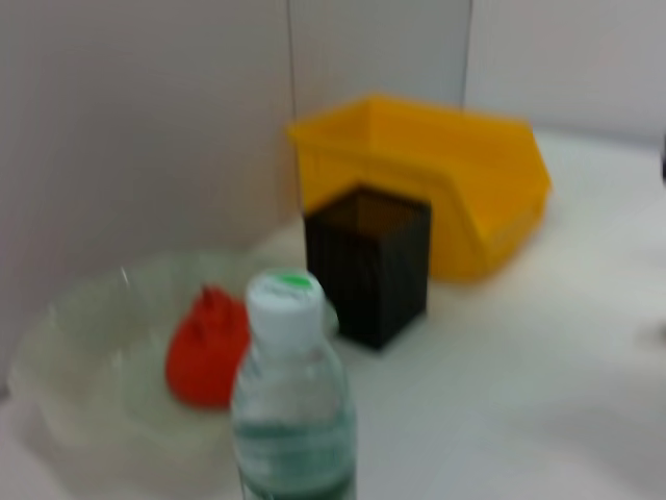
[request] What distance separates the grey panel wall located at (136, 136) from the camera?
[reply] 50.1 cm
[request] distance from point (297, 371) to the grey panel wall located at (136, 136)?
[reply] 30.0 cm
[request] What distance separates point (521, 115) from the camera?
[reply] 92.1 cm
[request] Which one is closer up, point (455, 254) or point (297, 371)?
[reply] Point (297, 371)
[request] Work out which of point (257, 253) and point (535, 361) is closer to the camera.
[reply] Point (535, 361)
[request] camera to point (285, 38) distance pls
[reply] 60.6 cm
[request] Quick one: depth of point (546, 185)?
[reply] 60.5 cm
